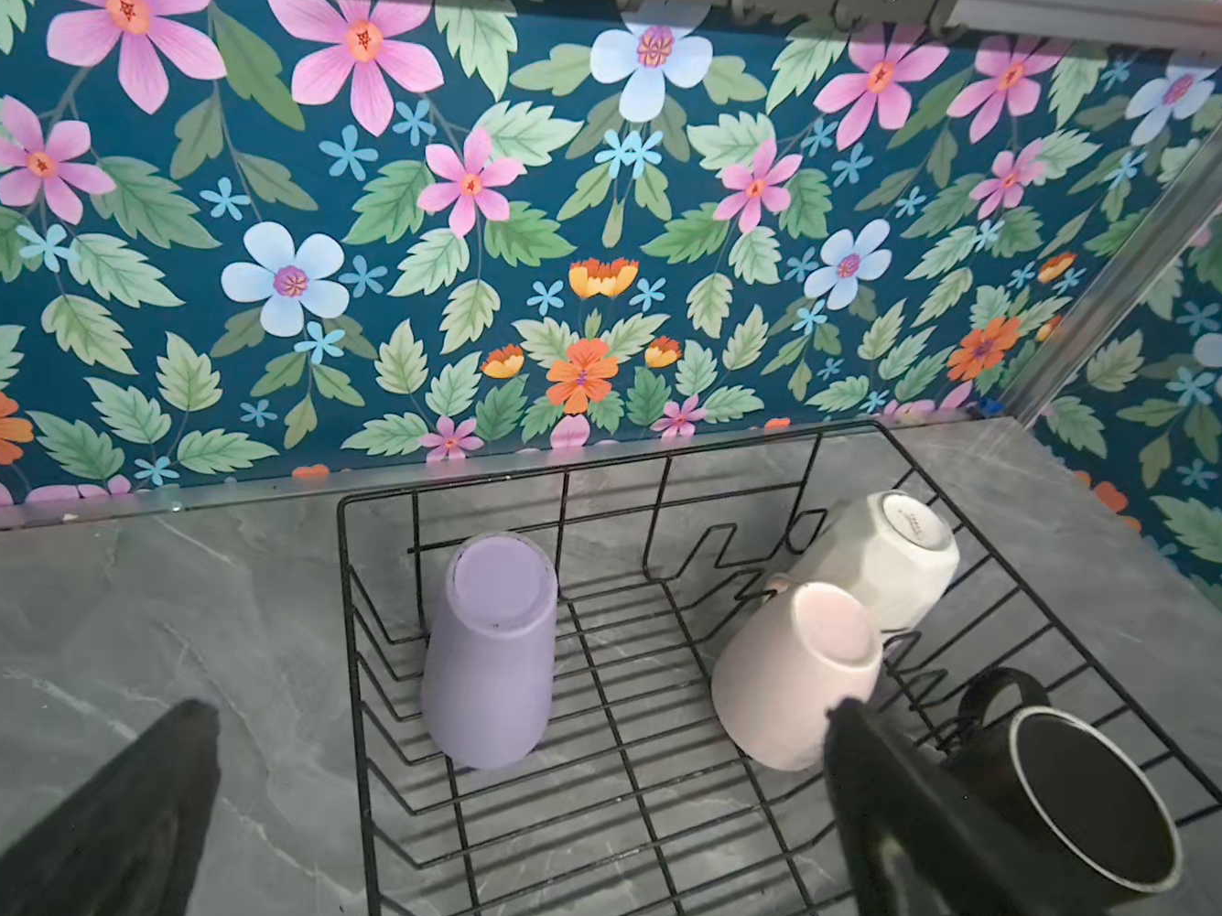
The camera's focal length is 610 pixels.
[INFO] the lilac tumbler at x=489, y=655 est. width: 70 mm
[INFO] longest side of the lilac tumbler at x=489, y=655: 143 mm
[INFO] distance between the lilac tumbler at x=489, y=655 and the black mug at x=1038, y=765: 298 mm
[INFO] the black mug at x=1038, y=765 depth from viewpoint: 325 mm
